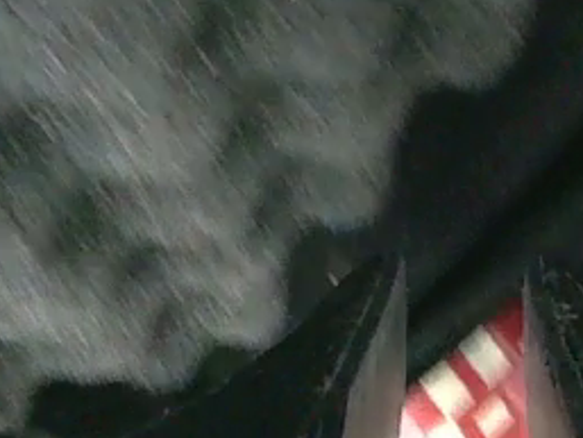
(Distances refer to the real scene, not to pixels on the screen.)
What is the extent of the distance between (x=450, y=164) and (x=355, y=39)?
41 millimetres

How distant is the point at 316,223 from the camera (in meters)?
0.166

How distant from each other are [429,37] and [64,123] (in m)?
0.052

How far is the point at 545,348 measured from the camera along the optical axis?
0.338 ft

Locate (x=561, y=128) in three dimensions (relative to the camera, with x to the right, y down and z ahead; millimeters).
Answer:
(40, -13, 141)

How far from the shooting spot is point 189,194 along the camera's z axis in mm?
133

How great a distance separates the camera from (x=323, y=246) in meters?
0.172

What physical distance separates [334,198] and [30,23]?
7.8 cm

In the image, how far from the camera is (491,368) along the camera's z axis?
6.48 inches

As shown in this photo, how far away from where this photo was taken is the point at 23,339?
145mm

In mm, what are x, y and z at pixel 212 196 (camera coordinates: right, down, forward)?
(-10, -3, 137)

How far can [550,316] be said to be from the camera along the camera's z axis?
11.2 cm

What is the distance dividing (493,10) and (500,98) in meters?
0.018

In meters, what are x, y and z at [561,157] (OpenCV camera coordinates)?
(0.041, -0.009, 0.144)

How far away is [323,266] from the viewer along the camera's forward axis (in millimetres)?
175

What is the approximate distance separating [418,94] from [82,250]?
51 millimetres

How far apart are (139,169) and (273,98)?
0.018 m

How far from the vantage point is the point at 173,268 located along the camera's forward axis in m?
0.157
